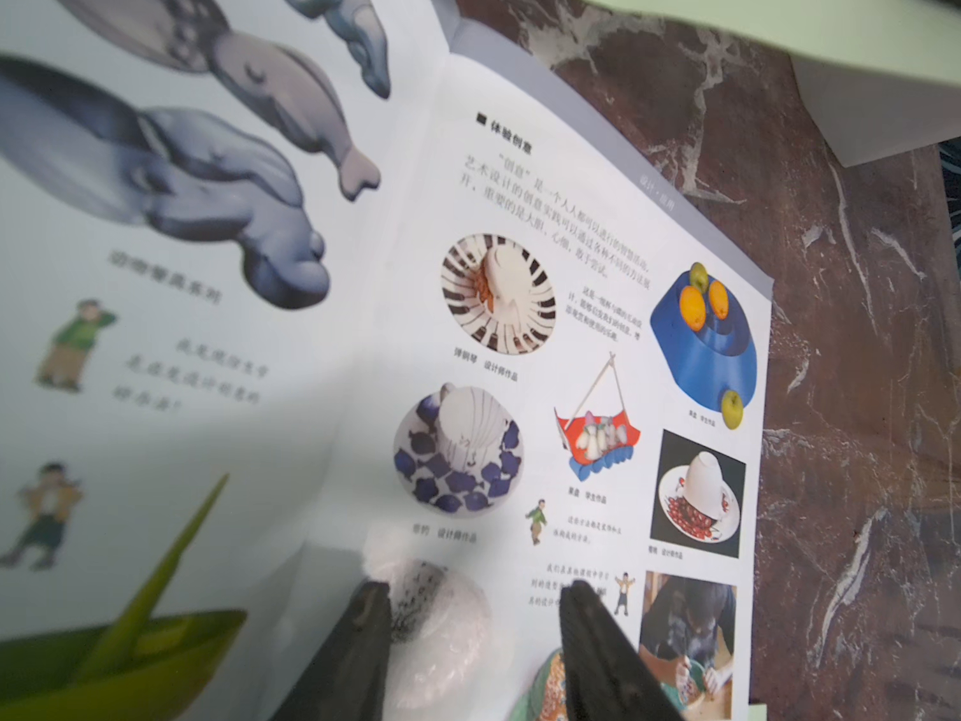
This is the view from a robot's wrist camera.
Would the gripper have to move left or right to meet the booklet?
Going by the photo, left.
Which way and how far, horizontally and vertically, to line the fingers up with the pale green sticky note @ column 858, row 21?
You'd go 2.8 in to the right and 4.1 in up.
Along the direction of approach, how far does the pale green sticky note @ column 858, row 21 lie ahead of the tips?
The pale green sticky note @ column 858, row 21 is 1.3 in ahead.
